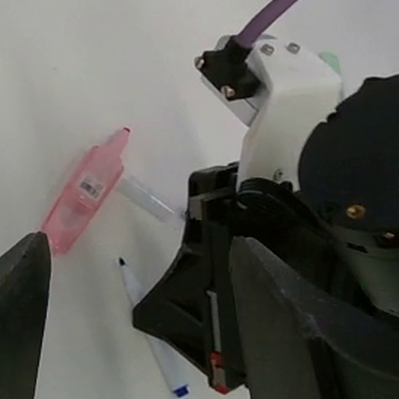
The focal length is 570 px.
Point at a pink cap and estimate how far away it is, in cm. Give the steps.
Location: (86, 194)
Edges: (69, 177), (104, 201)
Span in pixels = √((104 - 69)² + (201 - 177)²) = 42 px
Actual span ≈ 2.6 cm
Depth = focal length · actual span / span in pixels = 570 · 2.6 / 42 = 35.3 cm
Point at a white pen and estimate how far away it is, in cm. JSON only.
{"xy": [130, 282], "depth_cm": 34.5}
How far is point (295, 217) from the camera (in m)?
0.24
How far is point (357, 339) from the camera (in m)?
0.08
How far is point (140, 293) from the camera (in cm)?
34.4
